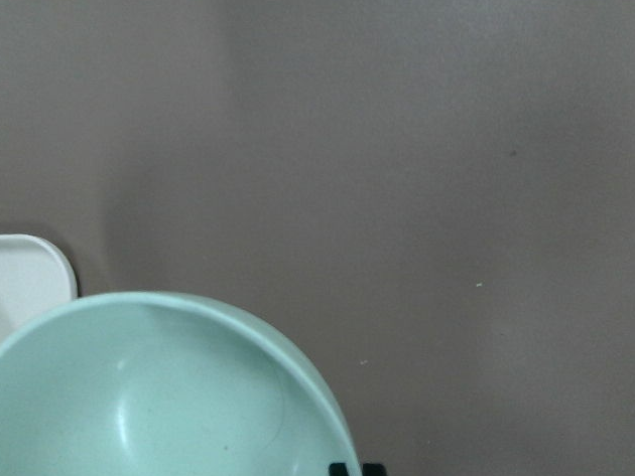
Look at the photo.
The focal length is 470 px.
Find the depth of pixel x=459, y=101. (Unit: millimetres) approx. 240 mm
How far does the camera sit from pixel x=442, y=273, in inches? approx. 9.7 in
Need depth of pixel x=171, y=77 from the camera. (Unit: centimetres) approx. 27.1 cm
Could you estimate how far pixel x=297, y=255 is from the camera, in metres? approx. 0.262 m
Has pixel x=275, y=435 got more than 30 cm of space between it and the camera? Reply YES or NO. NO
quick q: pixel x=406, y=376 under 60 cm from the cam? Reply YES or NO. YES
